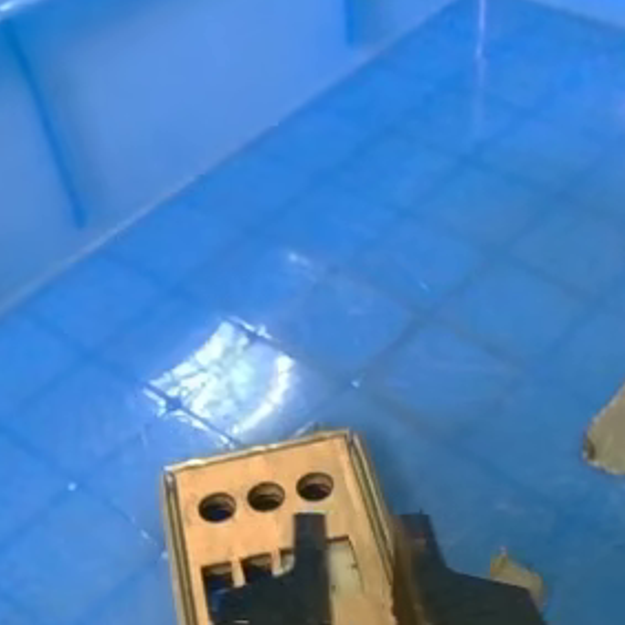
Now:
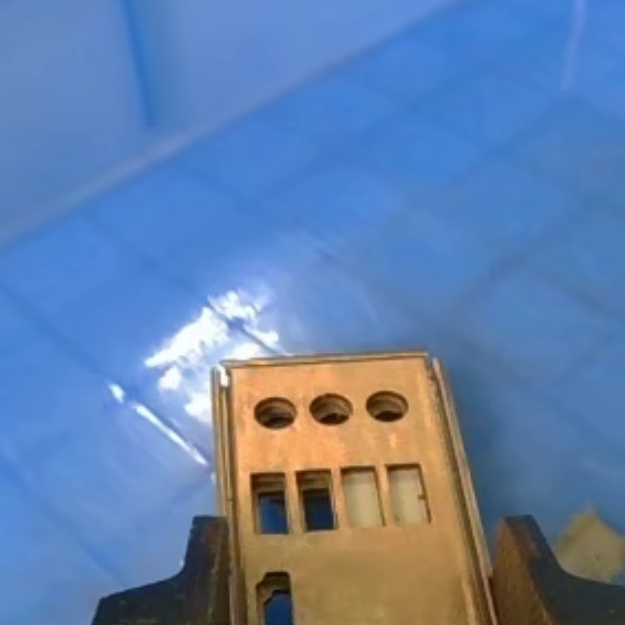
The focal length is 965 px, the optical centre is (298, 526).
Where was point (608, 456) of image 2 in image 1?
[518, 497]
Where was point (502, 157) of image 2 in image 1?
[407, 220]
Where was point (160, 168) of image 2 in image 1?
[92, 262]
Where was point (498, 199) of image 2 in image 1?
[405, 261]
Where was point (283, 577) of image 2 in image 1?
out of view
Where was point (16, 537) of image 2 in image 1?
out of view
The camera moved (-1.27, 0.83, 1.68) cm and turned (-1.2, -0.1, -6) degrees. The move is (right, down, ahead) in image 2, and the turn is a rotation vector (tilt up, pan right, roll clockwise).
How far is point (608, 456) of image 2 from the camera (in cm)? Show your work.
In image 1: (518, 497)
Lens distortion: small
With the camera's turn undone = (518, 497) rotated by (1.2, 0.1, 6) degrees = (523, 500)
Parallax in x = 523 - 608 = -85 px
Pixels from centre = 523 - 298 = 225 px
Depth = (focal length × move right - pixels from centre × move ahead) / parallax = (965 × (-1.27) - 225 × 1.68) / (-85) = (-1225.55 - 378) / (-85) = -1603.55 / (-85) = 18.9 cm
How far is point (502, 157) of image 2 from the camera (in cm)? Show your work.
In image 1: (407, 220)
Lens distortion: small
With the camera's turn undone = (407, 220) rotated by (1.2, 0.1, 6) degrees = (442, 211)
Parallax in x = 442 - 502 = -60 px
Pixels from centre = 442 - 298 = 144 px
Depth = (focal length × move right - pixels from centre × move ahead) / parallax = (965 × (-1.27) - 144 × 1.68) / (-60) = (-1225.55 - 241.92) / (-60) = -1467.47 / (-60) = 24.5 cm
